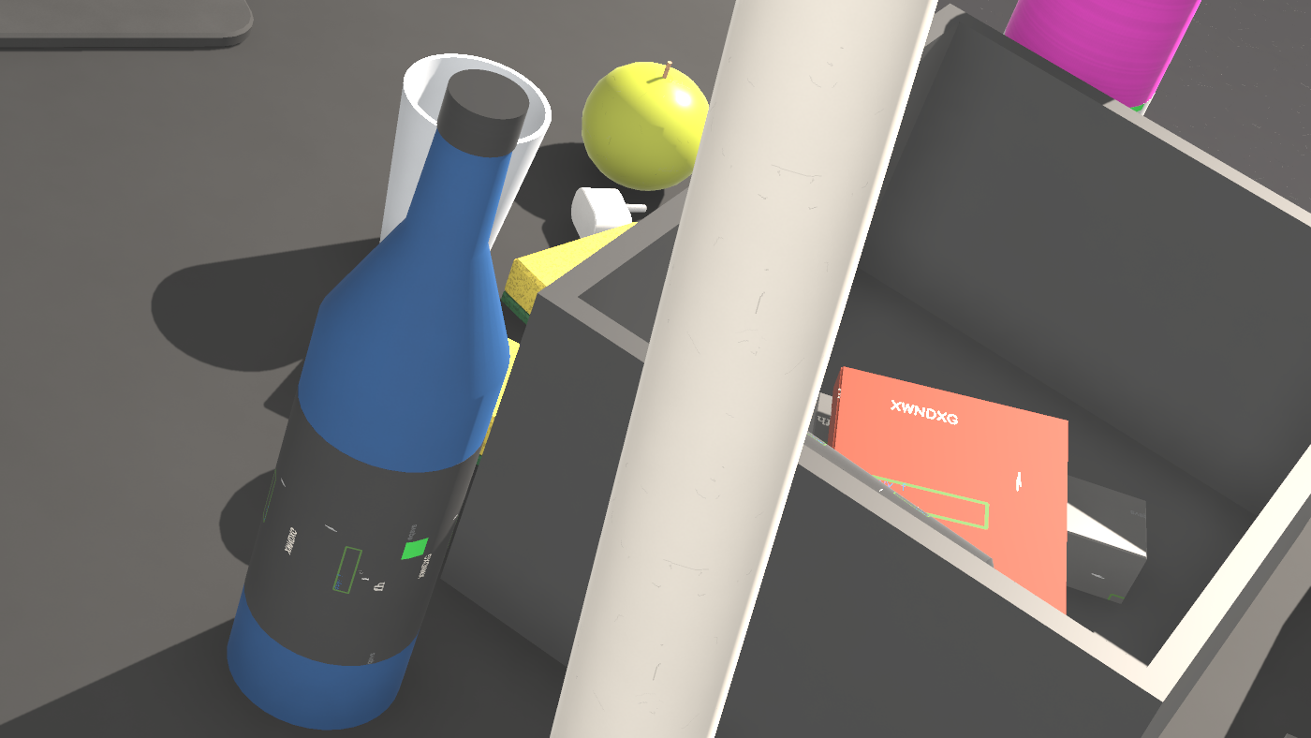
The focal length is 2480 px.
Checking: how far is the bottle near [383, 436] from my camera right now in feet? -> 3.1 feet
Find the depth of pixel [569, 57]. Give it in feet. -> 4.9 feet
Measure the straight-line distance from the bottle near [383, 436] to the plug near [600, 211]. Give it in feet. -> 1.4 feet
